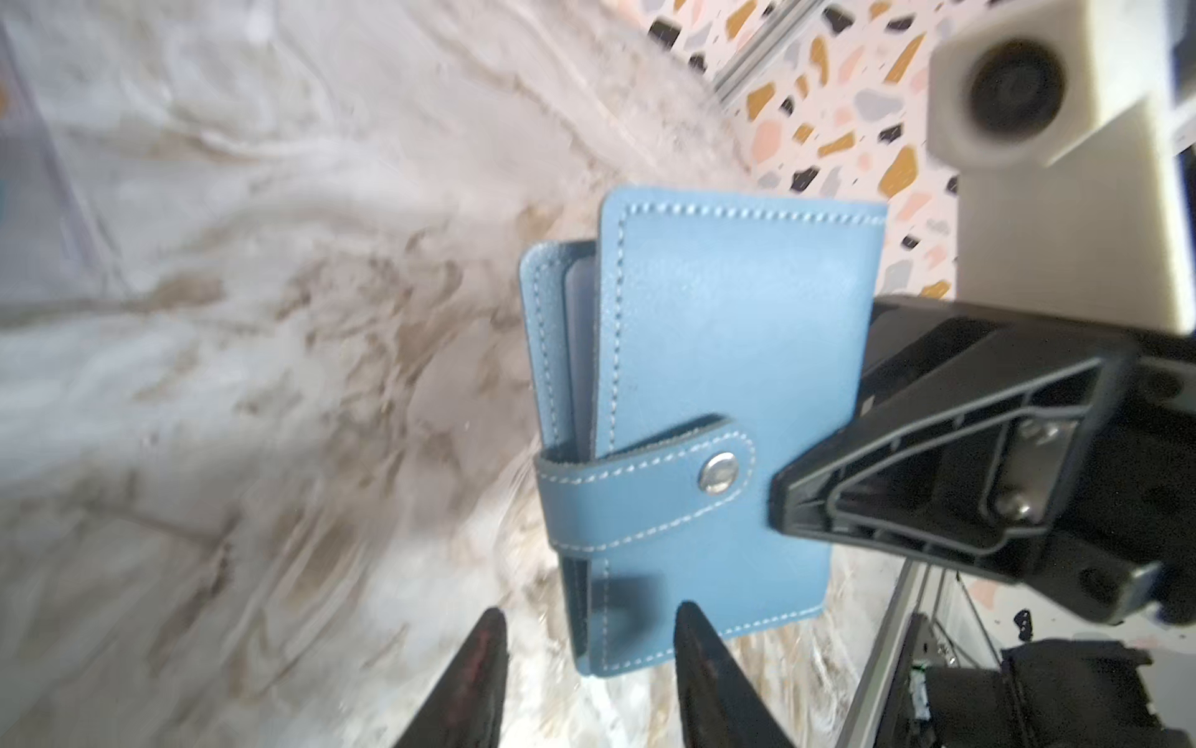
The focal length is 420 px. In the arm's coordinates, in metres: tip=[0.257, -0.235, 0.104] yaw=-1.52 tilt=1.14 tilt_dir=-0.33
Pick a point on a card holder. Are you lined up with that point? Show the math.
Card holder: pixel (695, 338)
Going straight down, the gripper lands at: (591, 627)
Offset right in the picture ≈ -0.009 m, after correcting for the viewing angle (in raw pixels, the point is right of the landing spot)
Offset up in the picture ≈ 0.046 m
Picture right, in the arm's axes = (cos(yaw), sin(yaw)) = (cos(-1.52), sin(-1.52)) = (0.051, -0.999)
Picture up, in the arm's axes = (-sin(yaw), cos(yaw)) = (0.999, 0.051)
Move = offset right × picture right + offset up × picture up = -0.009 × (0.051, -0.999) + 0.046 × (0.999, 0.051) = (0.045, 0.011) m
Goal = tip + move = (0.257, -0.235) + (0.045, 0.011) = (0.302, -0.224) m
Distance to move = √(0.045² + 0.011²) = 0.046 m
Lined up (within 0.02 m)? 0.046 ≥ 0.02, so no
